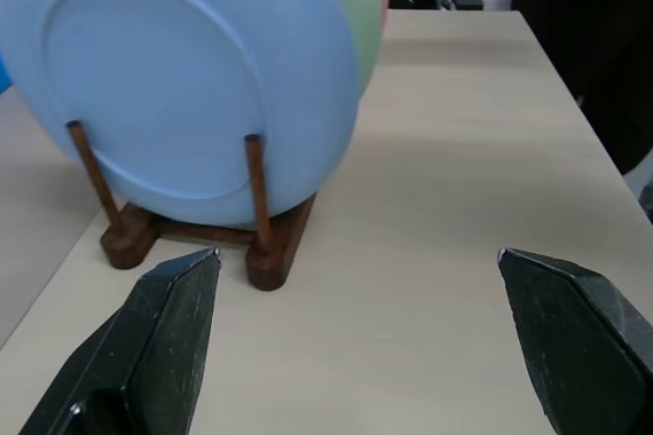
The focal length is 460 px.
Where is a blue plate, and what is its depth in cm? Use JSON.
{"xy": [175, 61], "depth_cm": 19.9}
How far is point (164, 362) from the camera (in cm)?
6.9
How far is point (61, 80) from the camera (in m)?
0.219
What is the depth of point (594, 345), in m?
0.070
